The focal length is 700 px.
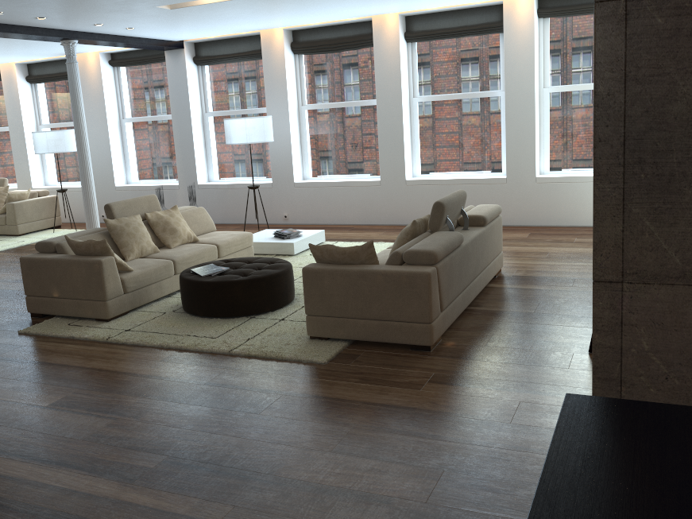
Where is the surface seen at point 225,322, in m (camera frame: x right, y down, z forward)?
(-1.03, 0.54, 5.99)

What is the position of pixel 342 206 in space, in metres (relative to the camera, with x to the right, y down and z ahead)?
(-0.06, -0.82, 10.80)

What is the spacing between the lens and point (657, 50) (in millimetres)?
2444

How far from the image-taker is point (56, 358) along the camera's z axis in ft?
17.6

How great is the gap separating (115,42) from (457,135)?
5064mm

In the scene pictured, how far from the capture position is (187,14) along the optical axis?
8.47m

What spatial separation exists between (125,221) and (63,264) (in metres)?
1.03

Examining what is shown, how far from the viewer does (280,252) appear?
8681 mm

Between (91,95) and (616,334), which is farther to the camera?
(91,95)

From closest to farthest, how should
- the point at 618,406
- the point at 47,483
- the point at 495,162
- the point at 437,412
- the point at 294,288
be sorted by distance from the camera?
the point at 618,406 < the point at 47,483 < the point at 437,412 < the point at 294,288 < the point at 495,162

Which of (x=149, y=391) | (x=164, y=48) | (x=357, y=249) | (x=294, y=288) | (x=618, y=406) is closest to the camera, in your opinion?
(x=618, y=406)

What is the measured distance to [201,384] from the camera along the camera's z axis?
4.67 metres

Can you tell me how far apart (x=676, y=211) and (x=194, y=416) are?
2.86 meters

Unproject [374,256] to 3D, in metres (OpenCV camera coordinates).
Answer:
(0.21, -0.02, 5.25)

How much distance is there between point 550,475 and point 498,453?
6.98ft

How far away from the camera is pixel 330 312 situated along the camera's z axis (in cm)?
527

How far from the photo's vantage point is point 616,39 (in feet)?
8.16

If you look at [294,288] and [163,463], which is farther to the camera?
[294,288]

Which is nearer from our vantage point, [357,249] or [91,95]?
[357,249]

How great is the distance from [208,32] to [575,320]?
7270 mm

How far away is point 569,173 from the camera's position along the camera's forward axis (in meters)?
9.68

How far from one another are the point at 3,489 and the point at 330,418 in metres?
1.72

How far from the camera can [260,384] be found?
15.1 ft
